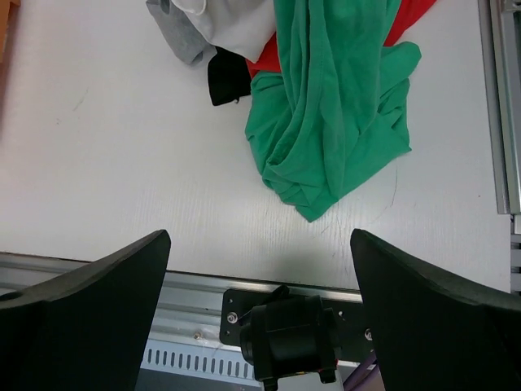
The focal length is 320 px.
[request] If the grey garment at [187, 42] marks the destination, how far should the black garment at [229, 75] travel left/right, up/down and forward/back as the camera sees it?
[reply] Left 5 centimetres, up 4 centimetres, back 1 centimetre
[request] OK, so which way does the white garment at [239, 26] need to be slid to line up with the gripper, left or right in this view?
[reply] Right
